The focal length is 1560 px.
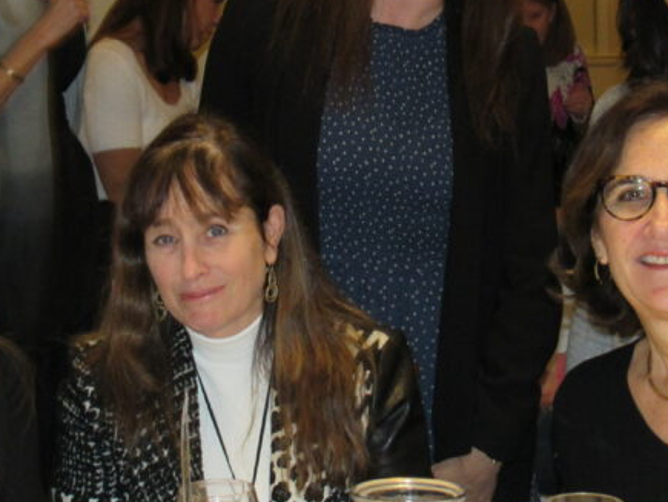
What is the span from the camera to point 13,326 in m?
3.10

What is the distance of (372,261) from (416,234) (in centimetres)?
9

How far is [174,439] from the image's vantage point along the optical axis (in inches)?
87.1

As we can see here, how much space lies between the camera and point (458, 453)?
2.59m

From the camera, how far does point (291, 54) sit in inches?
99.4

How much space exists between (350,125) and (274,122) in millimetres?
129

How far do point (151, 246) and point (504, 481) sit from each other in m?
0.78

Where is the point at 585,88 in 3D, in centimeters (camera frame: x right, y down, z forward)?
(99, -64, 614)

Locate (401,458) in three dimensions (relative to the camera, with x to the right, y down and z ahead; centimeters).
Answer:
(10, 30, 226)

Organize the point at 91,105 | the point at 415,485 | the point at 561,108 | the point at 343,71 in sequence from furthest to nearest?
1. the point at 561,108
2. the point at 91,105
3. the point at 343,71
4. the point at 415,485

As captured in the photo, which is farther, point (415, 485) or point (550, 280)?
point (550, 280)

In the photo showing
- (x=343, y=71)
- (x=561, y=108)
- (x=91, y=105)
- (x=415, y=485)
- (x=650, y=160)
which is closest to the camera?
(x=415, y=485)

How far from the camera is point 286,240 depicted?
2.33m

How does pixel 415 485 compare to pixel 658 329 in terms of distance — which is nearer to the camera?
pixel 415 485

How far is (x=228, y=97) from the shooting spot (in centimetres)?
260

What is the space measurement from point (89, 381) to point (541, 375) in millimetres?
778

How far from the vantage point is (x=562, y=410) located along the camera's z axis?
2.21 metres

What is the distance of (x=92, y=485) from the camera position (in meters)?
2.22

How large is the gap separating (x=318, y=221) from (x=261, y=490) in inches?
21.1

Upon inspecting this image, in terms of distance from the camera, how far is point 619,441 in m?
2.11

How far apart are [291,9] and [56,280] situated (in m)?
0.89

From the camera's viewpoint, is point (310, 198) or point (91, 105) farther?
point (91, 105)

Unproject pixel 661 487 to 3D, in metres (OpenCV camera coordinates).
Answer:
(0.43, 0.31, 2.04)
